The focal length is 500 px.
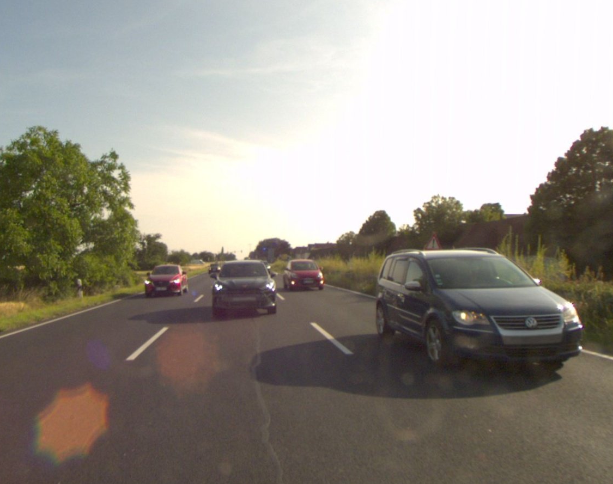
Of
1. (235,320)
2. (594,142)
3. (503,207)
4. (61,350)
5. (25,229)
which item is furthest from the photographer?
(503,207)

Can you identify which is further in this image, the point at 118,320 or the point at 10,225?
the point at 10,225

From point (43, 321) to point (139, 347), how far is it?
628cm

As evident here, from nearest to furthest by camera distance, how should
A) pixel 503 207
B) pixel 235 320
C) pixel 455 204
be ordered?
1. pixel 235 320
2. pixel 455 204
3. pixel 503 207

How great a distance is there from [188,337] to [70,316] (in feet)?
23.0

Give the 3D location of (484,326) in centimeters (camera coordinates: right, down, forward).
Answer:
(273, 137, 829)

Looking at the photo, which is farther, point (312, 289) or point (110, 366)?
point (312, 289)

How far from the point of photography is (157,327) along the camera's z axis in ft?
40.3

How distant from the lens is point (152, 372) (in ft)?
23.9

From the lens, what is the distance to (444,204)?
2678 inches

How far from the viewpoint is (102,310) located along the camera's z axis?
17556 mm

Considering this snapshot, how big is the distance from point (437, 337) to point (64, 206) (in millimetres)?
21711

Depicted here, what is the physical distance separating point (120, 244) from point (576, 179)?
1238 inches

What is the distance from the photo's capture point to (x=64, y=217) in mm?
23305

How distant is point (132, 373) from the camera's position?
23.8 feet

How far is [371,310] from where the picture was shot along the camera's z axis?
10.3 meters

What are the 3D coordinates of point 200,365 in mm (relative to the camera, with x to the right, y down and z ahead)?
(-1778, 2021, 7836)

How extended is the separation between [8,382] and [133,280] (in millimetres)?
29529

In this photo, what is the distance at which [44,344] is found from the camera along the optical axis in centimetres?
998

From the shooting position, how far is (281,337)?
34.9 ft

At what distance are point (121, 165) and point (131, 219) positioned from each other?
15.2 feet

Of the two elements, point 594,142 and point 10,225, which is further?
point 594,142

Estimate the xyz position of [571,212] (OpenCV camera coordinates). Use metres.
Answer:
(18.98, -2.05, 39.72)
